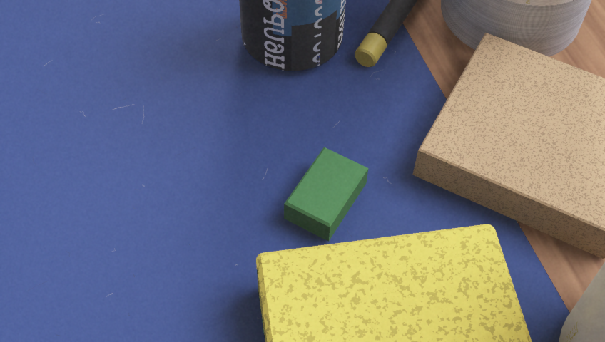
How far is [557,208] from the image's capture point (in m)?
0.352

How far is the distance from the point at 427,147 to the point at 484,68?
5.7 centimetres

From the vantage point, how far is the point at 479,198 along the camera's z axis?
373 millimetres

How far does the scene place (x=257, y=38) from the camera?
40.4 cm

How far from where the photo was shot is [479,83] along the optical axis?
390 mm

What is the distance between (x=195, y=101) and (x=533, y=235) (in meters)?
0.174

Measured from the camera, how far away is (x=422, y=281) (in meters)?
0.320

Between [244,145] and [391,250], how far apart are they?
10.2cm

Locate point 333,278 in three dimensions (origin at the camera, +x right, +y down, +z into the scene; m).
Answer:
(0.012, 0.042, 0.320)

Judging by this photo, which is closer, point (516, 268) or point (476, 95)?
point (516, 268)

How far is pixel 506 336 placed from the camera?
0.308 meters

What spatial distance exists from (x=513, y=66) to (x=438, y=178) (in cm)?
7.0

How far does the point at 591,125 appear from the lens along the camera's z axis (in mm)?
377

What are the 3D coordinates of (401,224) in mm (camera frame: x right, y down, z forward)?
(45, 24, 371)

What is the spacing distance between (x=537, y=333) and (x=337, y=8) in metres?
0.175

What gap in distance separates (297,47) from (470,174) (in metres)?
0.106

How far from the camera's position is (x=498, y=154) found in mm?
367

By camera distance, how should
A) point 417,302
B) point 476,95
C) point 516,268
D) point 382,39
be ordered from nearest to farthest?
point 417,302 < point 516,268 < point 476,95 < point 382,39

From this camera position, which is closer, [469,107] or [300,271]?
[300,271]

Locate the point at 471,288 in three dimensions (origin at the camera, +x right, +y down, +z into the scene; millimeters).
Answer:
(66, 46, 319)

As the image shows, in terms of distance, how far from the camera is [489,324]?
0.310 meters

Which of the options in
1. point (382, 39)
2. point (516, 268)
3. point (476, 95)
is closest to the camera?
point (516, 268)

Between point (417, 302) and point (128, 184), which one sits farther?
point (128, 184)
